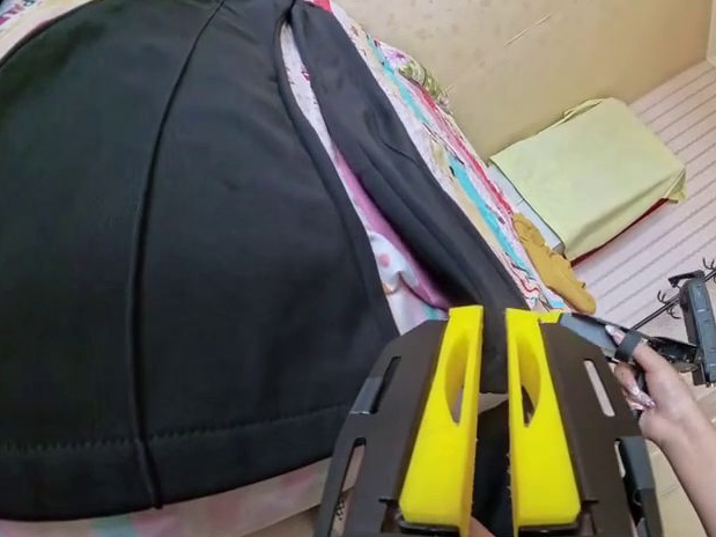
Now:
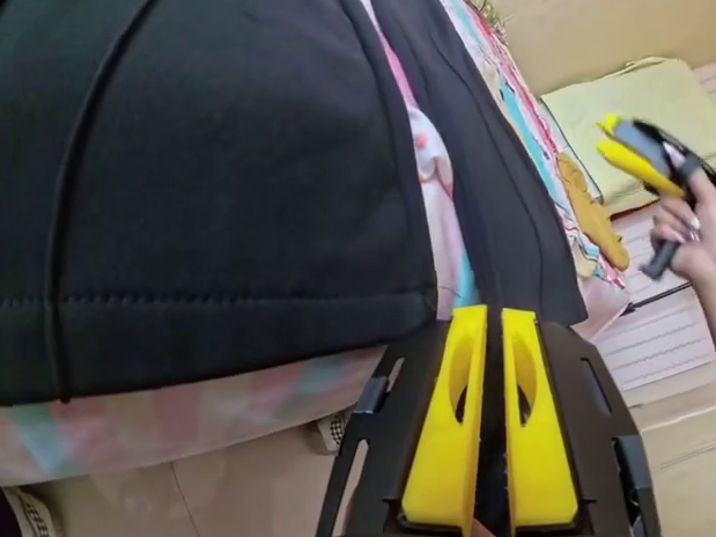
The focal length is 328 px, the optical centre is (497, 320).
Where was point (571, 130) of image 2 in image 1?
[524, 184]
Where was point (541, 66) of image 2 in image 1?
[487, 128]
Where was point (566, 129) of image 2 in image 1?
[519, 184]
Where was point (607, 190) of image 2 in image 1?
[566, 236]
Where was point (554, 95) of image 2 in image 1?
[503, 154]
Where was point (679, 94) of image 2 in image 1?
[619, 131]
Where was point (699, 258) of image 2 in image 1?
moved
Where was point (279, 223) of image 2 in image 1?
[291, 359]
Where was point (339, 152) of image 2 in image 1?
[323, 292]
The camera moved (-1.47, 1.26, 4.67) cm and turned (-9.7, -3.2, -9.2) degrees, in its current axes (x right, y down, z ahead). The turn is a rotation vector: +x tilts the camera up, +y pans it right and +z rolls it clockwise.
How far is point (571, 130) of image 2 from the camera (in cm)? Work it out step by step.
Same point in image 1: (524, 184)
Lens distortion: too large to triangulate
Depth ≈ 196.7 cm
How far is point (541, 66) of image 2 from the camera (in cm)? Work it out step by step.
Same point in image 1: (487, 128)
Lens distortion: too large to triangulate
Depth ≈ 172.7 cm
